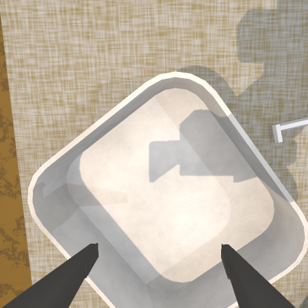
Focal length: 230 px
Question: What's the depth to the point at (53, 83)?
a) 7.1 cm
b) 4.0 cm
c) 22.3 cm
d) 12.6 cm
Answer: c

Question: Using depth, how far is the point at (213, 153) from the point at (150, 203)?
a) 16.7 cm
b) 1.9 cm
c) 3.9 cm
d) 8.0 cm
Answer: d

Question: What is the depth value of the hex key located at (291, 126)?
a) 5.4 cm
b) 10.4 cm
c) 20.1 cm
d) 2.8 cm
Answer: c

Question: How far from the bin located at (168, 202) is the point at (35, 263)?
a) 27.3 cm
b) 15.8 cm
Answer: b

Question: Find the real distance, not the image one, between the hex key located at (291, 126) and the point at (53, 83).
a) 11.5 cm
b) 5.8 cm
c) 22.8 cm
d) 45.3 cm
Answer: c

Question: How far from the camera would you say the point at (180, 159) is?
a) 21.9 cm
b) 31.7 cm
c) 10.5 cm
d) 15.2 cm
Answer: a

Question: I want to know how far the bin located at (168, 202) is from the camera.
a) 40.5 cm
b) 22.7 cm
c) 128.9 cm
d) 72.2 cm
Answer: b

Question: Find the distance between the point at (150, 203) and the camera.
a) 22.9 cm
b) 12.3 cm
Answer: a

